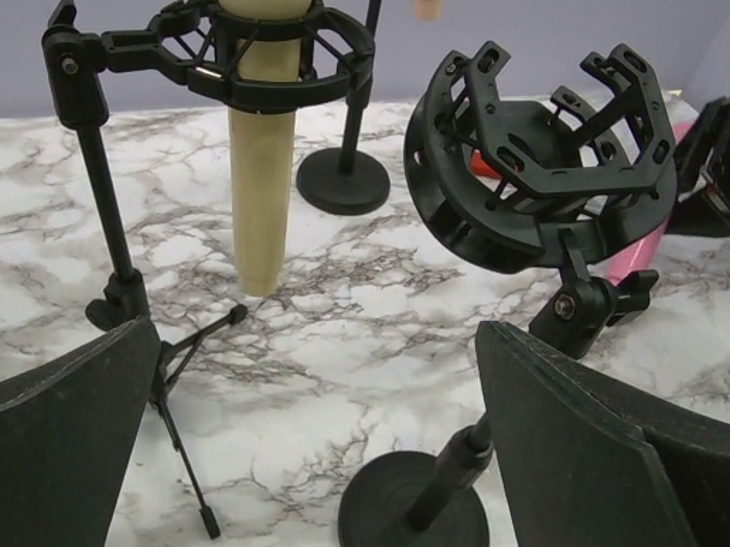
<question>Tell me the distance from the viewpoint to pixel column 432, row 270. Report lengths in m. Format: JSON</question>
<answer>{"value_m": 0.584}</answer>
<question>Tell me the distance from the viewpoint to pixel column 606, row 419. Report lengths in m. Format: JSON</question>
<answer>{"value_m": 0.084}</answer>
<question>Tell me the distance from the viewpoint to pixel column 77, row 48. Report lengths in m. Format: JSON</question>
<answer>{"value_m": 0.211}</answer>
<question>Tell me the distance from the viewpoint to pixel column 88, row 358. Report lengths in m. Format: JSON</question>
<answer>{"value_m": 0.110}</answer>
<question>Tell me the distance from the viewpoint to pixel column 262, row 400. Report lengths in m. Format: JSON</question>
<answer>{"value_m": 0.455}</answer>
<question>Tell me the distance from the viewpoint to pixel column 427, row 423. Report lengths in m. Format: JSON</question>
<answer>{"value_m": 0.465}</answer>
